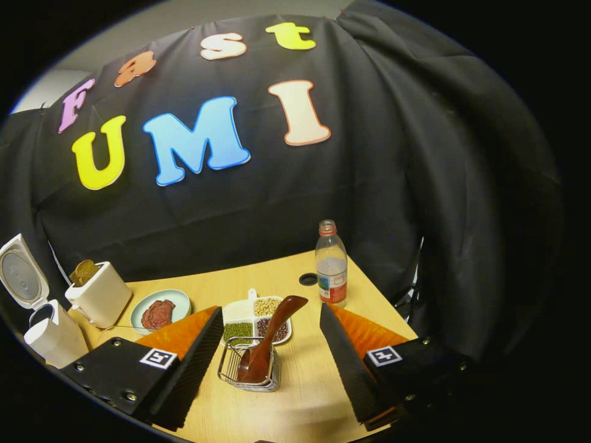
The wooden spoon at (x=274, y=323) vs the bottle at (x=332, y=263): is the first one nearer the camera? Yes
Estimate the distance that separates the wooden spoon at (x=274, y=323) and the bottle at (x=332, y=263). Approx. 15.7 cm
how far away is the spot at (x=144, y=320) from the camera in this shot Approx. 35.6 cm
